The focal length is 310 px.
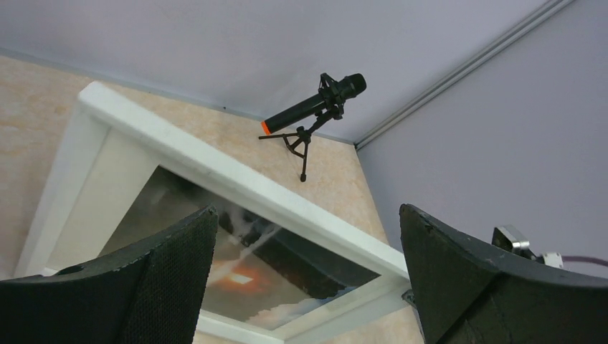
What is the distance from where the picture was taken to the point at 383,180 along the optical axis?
3.545 feet

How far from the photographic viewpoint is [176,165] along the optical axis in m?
0.230

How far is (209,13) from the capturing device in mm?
576

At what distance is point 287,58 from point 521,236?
57.6 centimetres

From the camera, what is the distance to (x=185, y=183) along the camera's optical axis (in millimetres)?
244

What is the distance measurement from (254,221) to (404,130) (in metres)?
0.878

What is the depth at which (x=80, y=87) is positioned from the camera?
22.55 inches

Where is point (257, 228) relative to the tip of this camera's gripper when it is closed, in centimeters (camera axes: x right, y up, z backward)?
(-4.7, -3.2, -13.6)

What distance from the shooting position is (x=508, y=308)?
0.069 metres

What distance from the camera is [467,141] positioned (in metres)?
0.893

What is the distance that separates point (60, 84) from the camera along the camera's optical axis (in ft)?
1.813

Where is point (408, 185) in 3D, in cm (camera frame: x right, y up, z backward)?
(32.3, -4.6, -100.9)

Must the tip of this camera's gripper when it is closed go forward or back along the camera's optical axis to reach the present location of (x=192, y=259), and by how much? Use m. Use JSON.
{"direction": "back", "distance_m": 0.036}

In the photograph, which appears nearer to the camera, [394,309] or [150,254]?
[150,254]

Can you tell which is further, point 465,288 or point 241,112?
point 241,112

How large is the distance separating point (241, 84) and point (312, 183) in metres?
0.324

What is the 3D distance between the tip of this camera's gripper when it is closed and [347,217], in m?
0.775

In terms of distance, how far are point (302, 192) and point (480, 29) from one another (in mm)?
644

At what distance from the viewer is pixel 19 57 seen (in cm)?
53.0

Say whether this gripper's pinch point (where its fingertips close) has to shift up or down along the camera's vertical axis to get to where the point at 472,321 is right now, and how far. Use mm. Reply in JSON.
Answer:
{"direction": "down", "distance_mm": 22}

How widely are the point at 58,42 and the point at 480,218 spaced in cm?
102.2

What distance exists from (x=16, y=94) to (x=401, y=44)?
793mm

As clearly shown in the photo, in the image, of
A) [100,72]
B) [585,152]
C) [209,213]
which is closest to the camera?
[209,213]

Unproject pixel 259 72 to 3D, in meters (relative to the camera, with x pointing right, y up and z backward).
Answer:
(-0.117, 0.237, -0.737)

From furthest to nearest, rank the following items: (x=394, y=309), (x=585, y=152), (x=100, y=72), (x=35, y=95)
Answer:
1. (x=585, y=152)
2. (x=100, y=72)
3. (x=35, y=95)
4. (x=394, y=309)

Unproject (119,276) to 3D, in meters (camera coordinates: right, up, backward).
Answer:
(-0.044, -0.024, -0.071)

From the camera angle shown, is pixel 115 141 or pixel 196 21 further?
pixel 196 21
